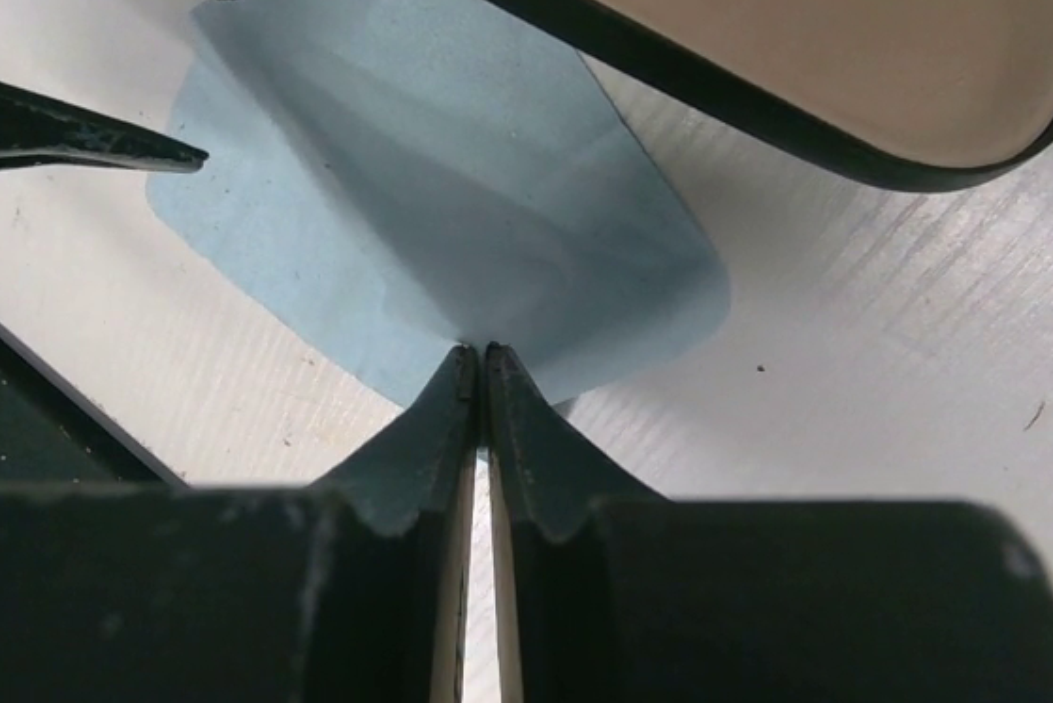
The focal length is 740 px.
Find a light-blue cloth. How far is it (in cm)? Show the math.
Position in the image: (424, 181)
Endpoints: (203, 6), (650, 364)
Size in the image = sqrt((650 - 203)**2 + (364 - 6)**2) = 573 px
Actual size ~ 14.4 cm
Distance = focal length * actual size / size in the image = 740 * 14.4 / 573 = 18.6 cm
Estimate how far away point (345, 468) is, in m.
0.085
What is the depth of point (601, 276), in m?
0.167
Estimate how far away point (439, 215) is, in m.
0.178
